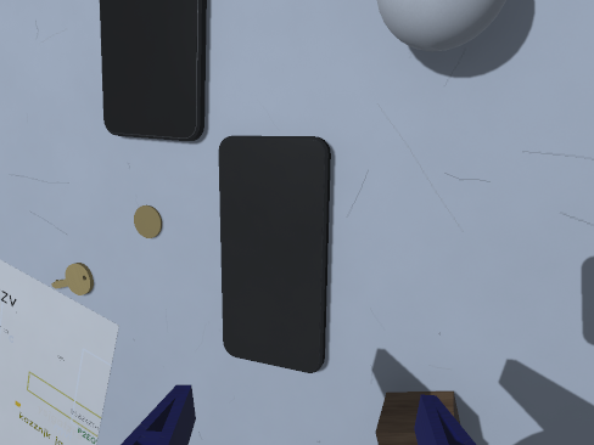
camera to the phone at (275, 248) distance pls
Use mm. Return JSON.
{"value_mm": 247}
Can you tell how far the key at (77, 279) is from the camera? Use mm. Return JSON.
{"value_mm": 319}
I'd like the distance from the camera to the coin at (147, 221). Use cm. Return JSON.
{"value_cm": 28.6}
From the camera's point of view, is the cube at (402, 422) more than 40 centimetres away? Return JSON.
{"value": false}
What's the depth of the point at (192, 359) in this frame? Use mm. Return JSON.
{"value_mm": 296}
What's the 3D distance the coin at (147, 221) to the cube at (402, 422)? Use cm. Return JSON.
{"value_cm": 20.6}
